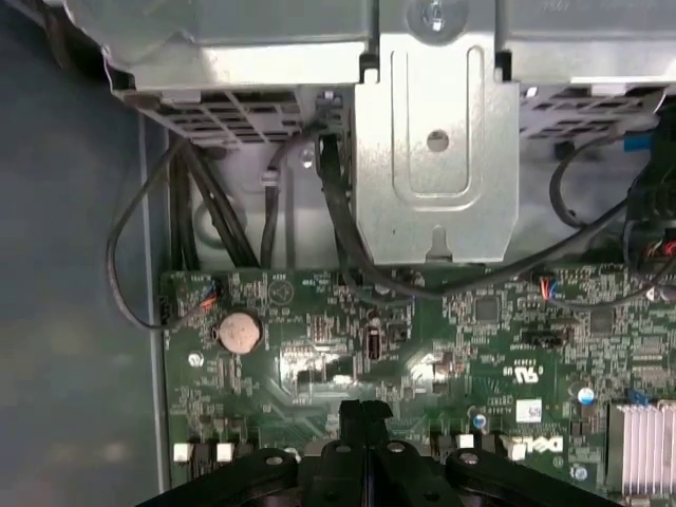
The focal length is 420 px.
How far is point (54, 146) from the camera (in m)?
0.14
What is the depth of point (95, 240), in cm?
15.8
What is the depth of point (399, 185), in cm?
12.3
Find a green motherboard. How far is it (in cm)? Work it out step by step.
Pixel: (489, 359)
Endpoints: (165, 341), (668, 403)
Apparent span = sqrt((668 - 165)^2 + (403 - 341)^2) = 507 px
Real span ≈ 25.4 cm
Distance from the camera = focal length * real span / apparent span = 420 * 25.4 / 507 = 21.0 cm
